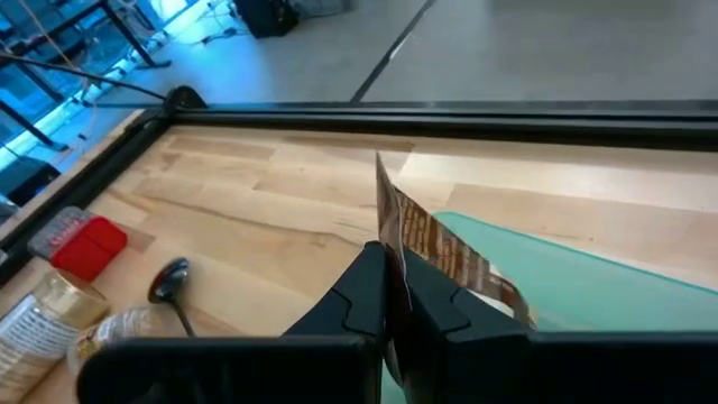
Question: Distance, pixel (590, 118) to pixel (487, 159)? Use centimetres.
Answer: Pixel (590, 118) and pixel (487, 159) are 8.1 cm apart.

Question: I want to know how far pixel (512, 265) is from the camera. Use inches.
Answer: The camera is separated from pixel (512, 265) by 9.4 in.

